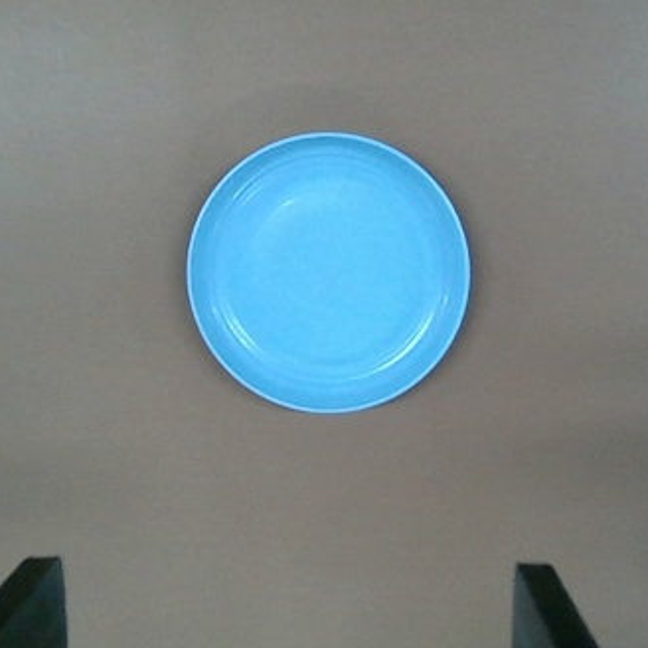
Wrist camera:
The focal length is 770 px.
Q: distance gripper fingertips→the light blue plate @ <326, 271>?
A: 40.1 cm, roughly.
